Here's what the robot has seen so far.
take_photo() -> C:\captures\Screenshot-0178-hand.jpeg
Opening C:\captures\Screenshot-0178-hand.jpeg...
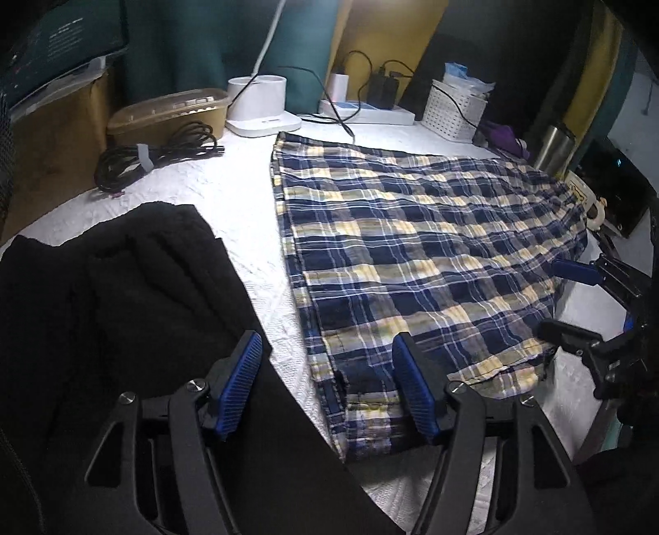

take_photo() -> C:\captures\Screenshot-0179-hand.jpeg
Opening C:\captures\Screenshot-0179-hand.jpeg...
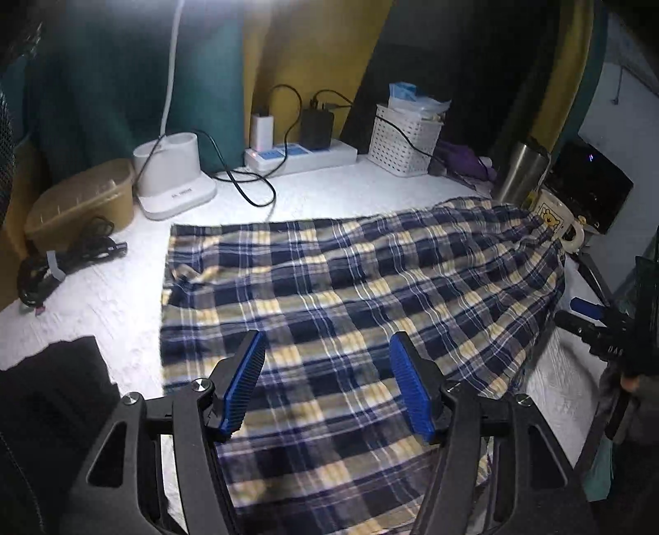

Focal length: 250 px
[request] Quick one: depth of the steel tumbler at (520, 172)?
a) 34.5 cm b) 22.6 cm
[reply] a
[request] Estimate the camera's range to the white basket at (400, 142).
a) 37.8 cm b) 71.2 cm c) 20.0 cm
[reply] a
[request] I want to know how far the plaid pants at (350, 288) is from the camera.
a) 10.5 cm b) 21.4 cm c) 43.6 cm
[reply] b
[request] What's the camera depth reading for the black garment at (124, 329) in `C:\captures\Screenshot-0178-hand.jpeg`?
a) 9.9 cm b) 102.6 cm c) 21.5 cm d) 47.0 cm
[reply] a
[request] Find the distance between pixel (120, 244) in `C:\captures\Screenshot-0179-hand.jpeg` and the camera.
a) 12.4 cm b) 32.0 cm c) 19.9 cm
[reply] c
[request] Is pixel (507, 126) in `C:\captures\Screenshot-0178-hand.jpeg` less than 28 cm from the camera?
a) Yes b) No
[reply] b
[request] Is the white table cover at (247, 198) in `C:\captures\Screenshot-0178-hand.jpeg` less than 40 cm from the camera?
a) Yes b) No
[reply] a
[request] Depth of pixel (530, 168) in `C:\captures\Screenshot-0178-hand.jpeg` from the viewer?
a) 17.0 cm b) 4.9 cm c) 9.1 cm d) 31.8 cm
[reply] d
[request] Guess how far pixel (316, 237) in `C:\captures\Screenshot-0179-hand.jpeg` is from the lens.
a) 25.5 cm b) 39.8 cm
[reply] a
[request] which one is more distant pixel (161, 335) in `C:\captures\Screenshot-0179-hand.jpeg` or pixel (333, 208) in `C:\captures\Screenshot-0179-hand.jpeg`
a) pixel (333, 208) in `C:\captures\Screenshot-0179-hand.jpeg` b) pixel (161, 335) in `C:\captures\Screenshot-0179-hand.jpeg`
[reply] a
